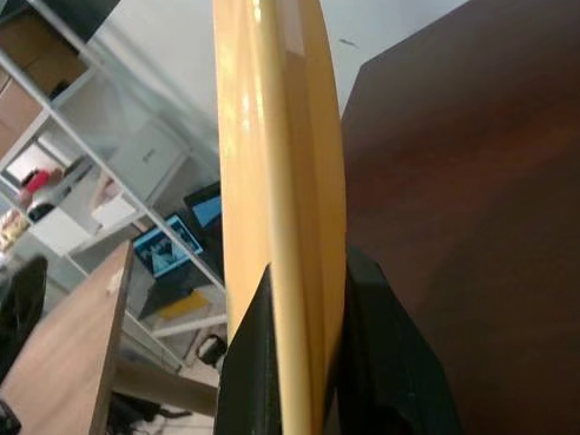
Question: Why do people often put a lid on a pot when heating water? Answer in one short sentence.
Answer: A lid keeps the heat in, so the water boils faster.

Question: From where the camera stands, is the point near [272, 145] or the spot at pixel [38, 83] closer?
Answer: The point near [272, 145]

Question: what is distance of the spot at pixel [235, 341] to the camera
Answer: 7.6 cm

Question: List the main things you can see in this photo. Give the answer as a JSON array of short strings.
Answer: ["yellow-orange object with a rounded edge", "black gripper fingers", "dark brown surface", "shelving with boxes and other items", "laptop with a lit screen", "light wooden tabletop", "white wall"]

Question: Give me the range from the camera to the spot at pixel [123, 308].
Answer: 62.4 cm

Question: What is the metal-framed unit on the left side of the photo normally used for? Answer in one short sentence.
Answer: It is shelving, used for storing and holding things such as boxes.

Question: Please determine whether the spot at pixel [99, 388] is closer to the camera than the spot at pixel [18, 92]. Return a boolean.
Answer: True

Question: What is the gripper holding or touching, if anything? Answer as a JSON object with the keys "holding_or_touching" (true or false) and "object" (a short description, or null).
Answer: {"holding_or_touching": true, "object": "yellow-orange object with a rounded edge"}

